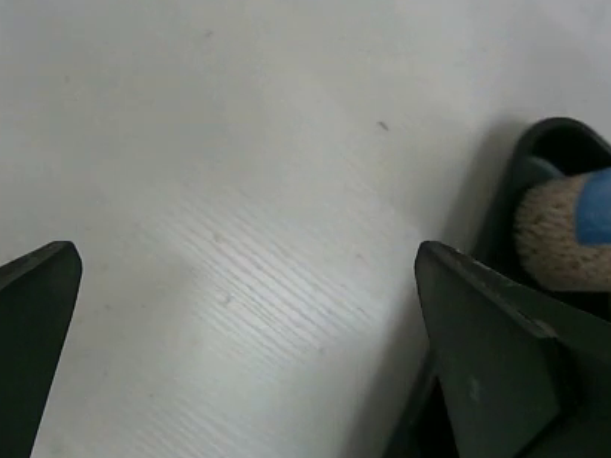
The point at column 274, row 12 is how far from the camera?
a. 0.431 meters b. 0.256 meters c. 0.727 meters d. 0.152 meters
b.
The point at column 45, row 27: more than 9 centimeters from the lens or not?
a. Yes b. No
a.
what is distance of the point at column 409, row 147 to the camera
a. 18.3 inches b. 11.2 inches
b.
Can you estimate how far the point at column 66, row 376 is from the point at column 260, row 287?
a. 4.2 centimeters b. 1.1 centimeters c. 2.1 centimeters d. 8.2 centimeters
d.
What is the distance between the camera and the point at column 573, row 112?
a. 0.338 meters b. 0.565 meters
a.
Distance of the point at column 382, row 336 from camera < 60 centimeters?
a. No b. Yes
b.
